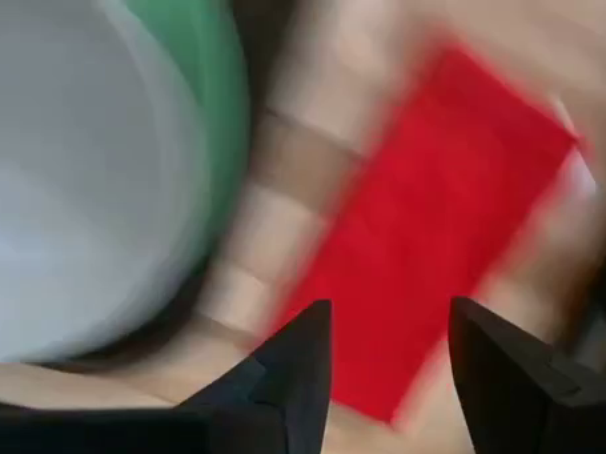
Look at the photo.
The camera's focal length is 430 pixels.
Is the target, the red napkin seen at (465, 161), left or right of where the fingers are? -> right
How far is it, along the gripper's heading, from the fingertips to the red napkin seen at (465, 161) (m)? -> 0.166
